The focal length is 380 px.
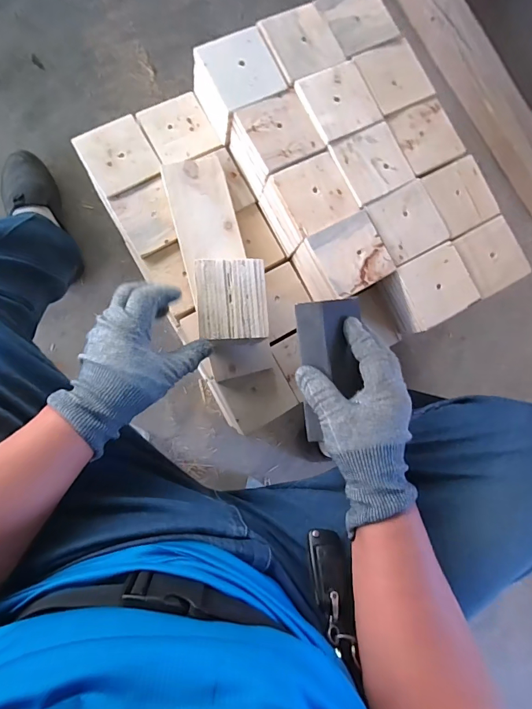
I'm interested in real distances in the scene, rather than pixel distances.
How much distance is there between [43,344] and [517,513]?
2.697ft

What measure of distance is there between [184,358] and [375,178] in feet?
1.14

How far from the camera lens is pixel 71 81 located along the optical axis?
855mm

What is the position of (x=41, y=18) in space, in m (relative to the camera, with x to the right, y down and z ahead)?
(-0.506, -0.756, 0.862)

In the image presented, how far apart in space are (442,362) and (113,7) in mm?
1123

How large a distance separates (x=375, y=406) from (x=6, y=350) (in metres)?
0.38

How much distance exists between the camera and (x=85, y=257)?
0.81m

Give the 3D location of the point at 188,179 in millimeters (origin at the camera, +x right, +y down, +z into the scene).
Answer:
(-107, -242, 530)

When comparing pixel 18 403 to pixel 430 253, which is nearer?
pixel 18 403

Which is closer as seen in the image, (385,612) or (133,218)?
(385,612)

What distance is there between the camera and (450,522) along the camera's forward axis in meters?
0.39

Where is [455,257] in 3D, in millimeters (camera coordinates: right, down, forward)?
(255, -131, 513)

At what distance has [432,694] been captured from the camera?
291 mm

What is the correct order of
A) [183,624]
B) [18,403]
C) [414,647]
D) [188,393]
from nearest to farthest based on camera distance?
[183,624] → [414,647] → [18,403] → [188,393]

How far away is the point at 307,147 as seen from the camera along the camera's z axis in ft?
1.63

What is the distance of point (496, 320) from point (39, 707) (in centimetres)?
106.8

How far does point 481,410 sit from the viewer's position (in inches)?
17.87

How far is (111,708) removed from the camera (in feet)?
0.64

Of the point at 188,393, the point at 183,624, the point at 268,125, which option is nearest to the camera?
the point at 183,624

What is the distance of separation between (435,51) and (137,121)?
2.821 feet

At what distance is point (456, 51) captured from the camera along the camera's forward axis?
3.050ft

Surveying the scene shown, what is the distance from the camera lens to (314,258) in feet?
1.60

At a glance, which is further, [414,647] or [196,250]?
[196,250]
